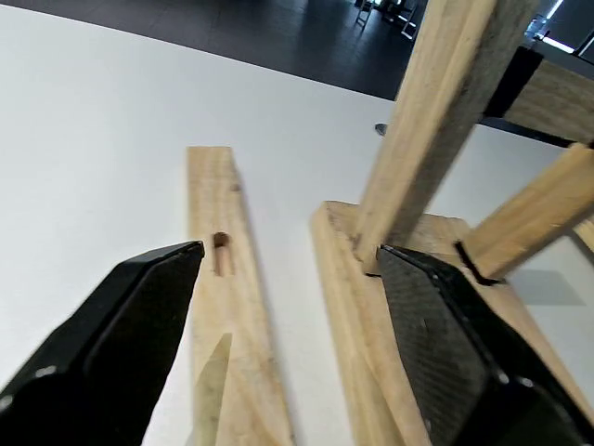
Estimate the distance that separates the leg at (223, 308) and the spot at (225, 200).
[a] 0.075 m
[b] 0.135 m
[c] 0.445 m
[d] 0.245 m
Answer: [a] 0.075 m
Estimate the distance that separates the spot at (399, 142) and the spot at (393, 261).
[a] 0.078 m
[b] 0.054 m
Answer: [a] 0.078 m
Estimate the distance that separates the spot at (414, 201) and the spot at (313, 293).
[a] 0.083 m
[b] 0.250 m
[c] 0.144 m
[d] 0.048 m
Answer: [a] 0.083 m
Estimate the distance that separates the spot at (441, 326) and the spot at (440, 250).
[a] 0.165 m
[b] 0.360 m
[c] 0.076 m
Answer: [a] 0.165 m
What's the z-distance of the leg at (223, 308) from the camera?
[a] 0.198 m
[b] 0.290 m
[c] 0.135 m
[d] 0.425 m
Answer: [c] 0.135 m
